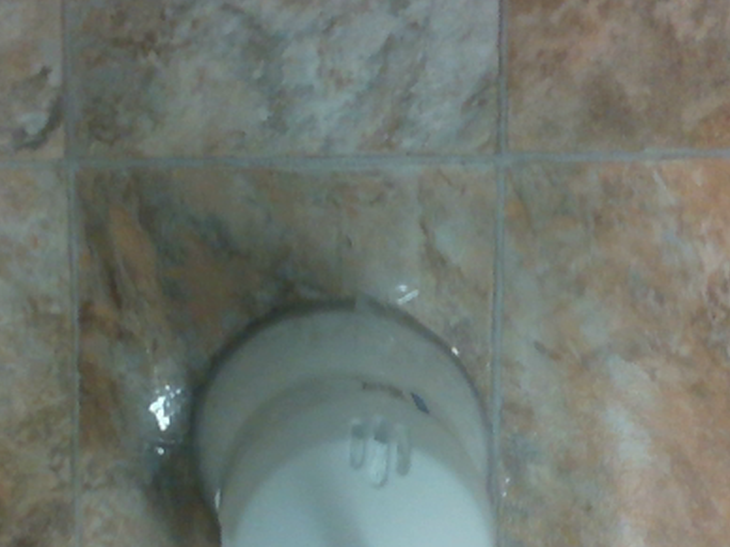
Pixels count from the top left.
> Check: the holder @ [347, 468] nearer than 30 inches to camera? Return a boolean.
true
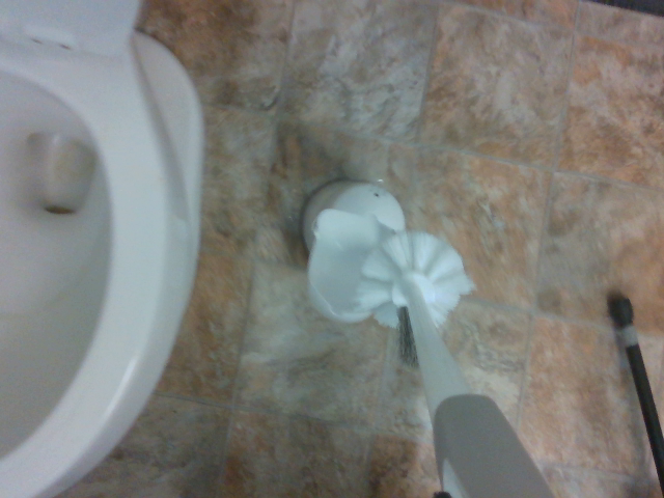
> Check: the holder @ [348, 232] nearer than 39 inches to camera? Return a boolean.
true
